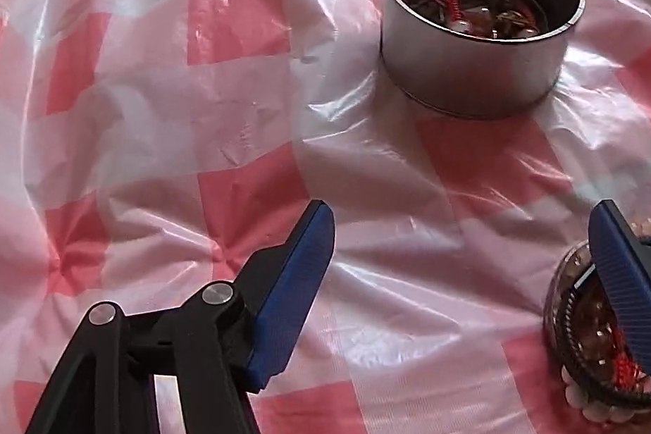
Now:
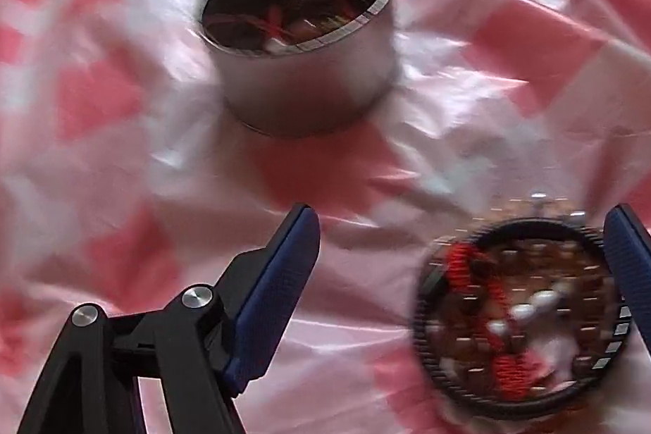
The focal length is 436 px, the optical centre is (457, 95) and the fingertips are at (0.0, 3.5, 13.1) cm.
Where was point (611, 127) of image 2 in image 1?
out of view
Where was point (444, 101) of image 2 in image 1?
[600, 117]
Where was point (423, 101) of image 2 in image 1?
[582, 112]
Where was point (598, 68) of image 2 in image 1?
out of view
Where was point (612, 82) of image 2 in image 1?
out of view
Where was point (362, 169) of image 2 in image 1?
[522, 163]
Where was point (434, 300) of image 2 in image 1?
[579, 295]
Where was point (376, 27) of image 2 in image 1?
[564, 35]
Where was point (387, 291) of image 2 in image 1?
[529, 280]
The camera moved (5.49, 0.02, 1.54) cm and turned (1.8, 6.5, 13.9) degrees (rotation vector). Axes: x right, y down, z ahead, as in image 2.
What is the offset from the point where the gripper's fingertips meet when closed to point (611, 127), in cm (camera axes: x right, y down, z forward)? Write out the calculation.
Match in image 1: out of view, so can't triangulate
Depth: about 18.1 cm
Right of the camera: about 6.7 cm
Down from the camera: about 1.4 cm
From the fingertips = (right, down, depth) - fingertips = (6.7, 1.4, 18.1) - (0.0, 3.5, 13.1) = (6.7, -2.1, 5.0) cm
Between the fingers? no
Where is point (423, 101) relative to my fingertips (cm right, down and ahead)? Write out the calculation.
Match in image 1: (582, 112)
Lens distortion: small
Corrected for the turn = (582, 112) rotated by (-1.8, -6.5, -13.9) degrees = (532, 101)
Disparity in x = 532 - 423 = 109 px
Pixels from centre = 532 - 457 = 75 px
Depth = (focal length * move right - pixels from centre * move ahead) / disparity = (436 * 5.49 - 75 * 1.54) / 109 = (2393.64 - 115.5) / 109 = 2278.14 / 109 = 20.9 cm
Right of the camera = (x - centre x) * depth / focal length = (423 - 457) * 20.9 / 436 = -1.6 cm
Down from the camera = (y - centre y) * depth / focal length = (101 - 95) * 20.9 / 436 = 0.3 cm
From the fingertips = (right, down, depth) - fingertips = (-1.6, 0.3, 20.9) - (0.0, 3.5, 13.1) = (-1.6, -3.2, 7.8) cm
Between the fingers? no
